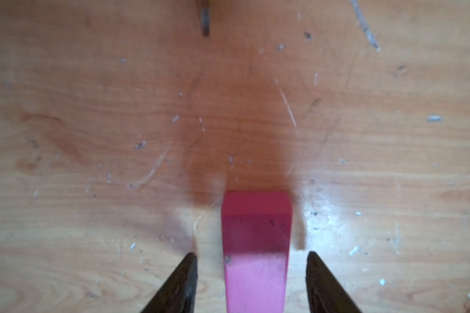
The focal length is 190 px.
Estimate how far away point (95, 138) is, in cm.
7.7
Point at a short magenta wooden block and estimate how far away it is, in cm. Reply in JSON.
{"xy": [256, 284], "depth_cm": 8.8}
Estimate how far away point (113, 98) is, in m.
0.072
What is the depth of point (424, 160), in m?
0.086
